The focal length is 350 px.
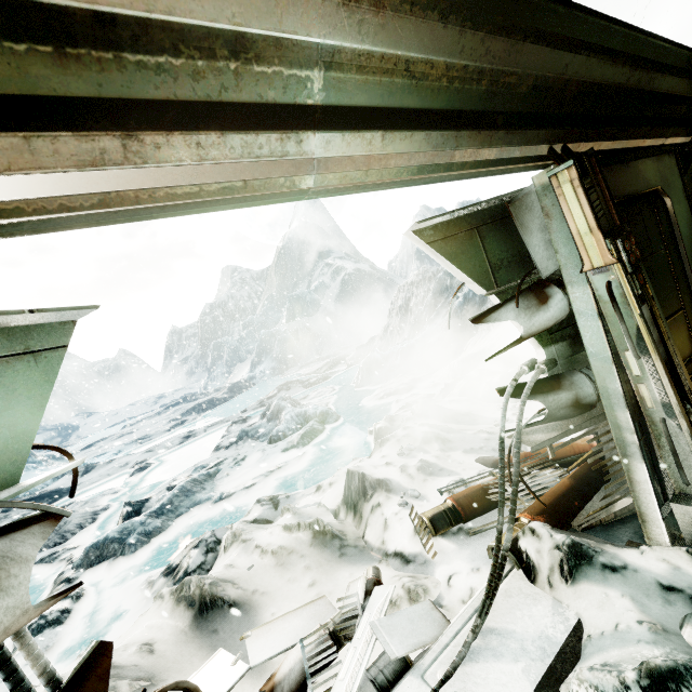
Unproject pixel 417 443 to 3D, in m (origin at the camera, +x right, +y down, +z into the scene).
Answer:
(1.14, 1.55, 5.47)

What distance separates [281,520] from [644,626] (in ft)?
15.8

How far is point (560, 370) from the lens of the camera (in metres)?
2.84

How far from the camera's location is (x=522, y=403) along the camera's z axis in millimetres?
2598

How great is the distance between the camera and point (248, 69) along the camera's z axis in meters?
0.90

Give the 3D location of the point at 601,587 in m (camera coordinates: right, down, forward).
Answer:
(1.63, 1.54, 2.20)

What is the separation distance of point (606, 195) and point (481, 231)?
0.78m

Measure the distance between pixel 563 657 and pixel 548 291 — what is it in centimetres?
230

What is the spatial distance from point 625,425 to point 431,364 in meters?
13.7

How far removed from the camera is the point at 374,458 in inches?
218

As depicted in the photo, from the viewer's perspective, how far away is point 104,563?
8.01 meters

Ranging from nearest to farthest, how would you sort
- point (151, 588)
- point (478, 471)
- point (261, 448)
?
point (478, 471) → point (151, 588) → point (261, 448)

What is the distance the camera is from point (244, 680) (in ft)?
9.72

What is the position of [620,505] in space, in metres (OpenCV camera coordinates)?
(2.19, 1.28, 2.77)

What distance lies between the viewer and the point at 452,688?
6.64 ft

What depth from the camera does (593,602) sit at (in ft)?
7.11

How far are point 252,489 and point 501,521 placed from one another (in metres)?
8.12

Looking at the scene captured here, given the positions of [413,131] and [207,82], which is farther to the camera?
[413,131]

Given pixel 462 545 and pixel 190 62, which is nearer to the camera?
pixel 190 62

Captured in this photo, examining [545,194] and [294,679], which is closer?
[545,194]

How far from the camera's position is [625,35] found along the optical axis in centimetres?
178

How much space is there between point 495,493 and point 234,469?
9.66 meters

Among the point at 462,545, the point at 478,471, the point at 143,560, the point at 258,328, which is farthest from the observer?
the point at 258,328
